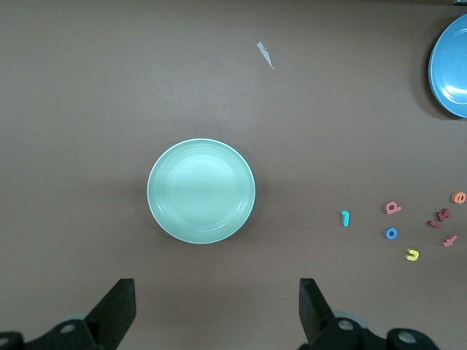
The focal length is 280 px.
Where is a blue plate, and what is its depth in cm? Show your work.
Location: (448, 60)
Opposite edges: (448, 26), (448, 110)
Apparent span = 110 − 26 = 84 px
Real span ≈ 15.2 cm
Depth = focal length × real span ÷ apparent span = 280 × 15.2 ÷ 84 = 50.7 cm
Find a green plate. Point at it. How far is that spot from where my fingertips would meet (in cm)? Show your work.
Where the fingertips would meet: at (218, 285), depth ≈ 16.4 cm
Green plate: at (201, 181), depth ≈ 53.6 cm
Forward = object depth − fingertip depth = 53.6 − 16.4 = 37.2 cm
Right of the fingertips ≈ -5.4 cm
Down from the fingertips ≈ -5.5 cm
Distance = √(forward² + right² + down²) = √(37.2² + (-5.4)² + (-5.5)²) = 38.0 cm
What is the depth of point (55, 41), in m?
0.478
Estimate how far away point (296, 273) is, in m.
0.589
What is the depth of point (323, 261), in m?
0.591
